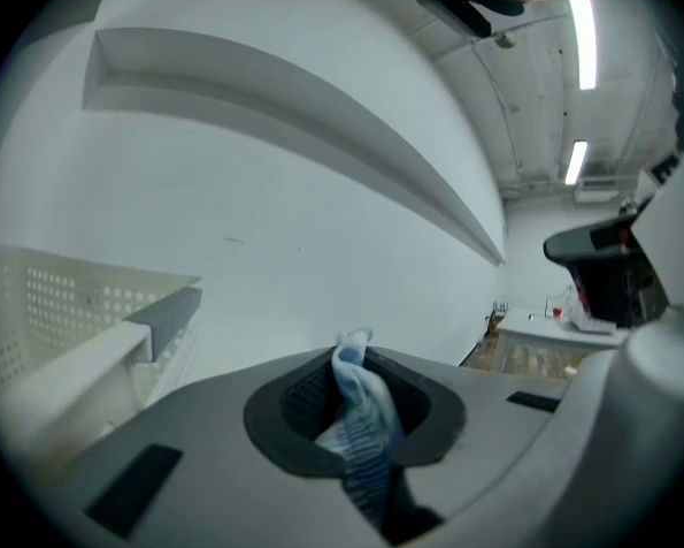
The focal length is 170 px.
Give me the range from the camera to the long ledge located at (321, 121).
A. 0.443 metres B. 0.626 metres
A
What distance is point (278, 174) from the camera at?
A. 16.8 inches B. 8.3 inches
A
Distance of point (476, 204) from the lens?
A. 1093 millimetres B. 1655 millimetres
A
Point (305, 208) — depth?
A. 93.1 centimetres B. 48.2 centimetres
B
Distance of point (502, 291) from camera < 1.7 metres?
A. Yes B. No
B
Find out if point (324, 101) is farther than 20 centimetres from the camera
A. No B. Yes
B
